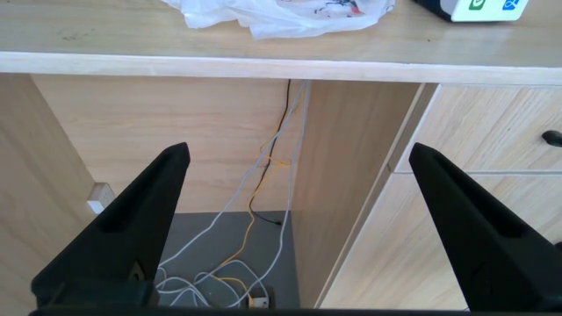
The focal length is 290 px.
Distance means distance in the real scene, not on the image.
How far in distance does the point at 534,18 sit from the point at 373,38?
0.201 m

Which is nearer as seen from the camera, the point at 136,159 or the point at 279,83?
the point at 279,83

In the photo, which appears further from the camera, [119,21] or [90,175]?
[90,175]

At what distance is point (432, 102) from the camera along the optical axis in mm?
276

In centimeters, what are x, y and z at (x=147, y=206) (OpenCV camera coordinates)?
(-4.1, 1.3, 9.0)

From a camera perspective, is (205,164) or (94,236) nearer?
(94,236)

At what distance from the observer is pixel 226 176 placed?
108.0cm

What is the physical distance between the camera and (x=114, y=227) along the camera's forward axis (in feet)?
0.276

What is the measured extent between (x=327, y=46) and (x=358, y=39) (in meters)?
0.037

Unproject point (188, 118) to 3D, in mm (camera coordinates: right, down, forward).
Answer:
(-273, -141, 884)

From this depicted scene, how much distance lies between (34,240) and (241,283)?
25.12 inches

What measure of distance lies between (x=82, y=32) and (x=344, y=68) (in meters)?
0.249

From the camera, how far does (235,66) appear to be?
254 millimetres

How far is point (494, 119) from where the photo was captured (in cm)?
27.5

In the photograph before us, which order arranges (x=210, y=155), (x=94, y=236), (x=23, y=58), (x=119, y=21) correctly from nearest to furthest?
(x=94, y=236) → (x=23, y=58) → (x=119, y=21) → (x=210, y=155)

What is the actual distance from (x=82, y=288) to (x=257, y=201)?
112.9 centimetres

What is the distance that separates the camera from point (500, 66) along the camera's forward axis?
24.5 cm

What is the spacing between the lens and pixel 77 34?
0.271 meters

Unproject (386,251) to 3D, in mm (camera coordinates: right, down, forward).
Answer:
(198, 157, 523)

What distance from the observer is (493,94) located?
0.838 ft

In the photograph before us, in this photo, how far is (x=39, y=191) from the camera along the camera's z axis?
0.803 metres

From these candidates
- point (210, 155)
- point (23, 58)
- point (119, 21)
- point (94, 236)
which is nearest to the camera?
point (94, 236)

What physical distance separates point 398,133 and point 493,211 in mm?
273
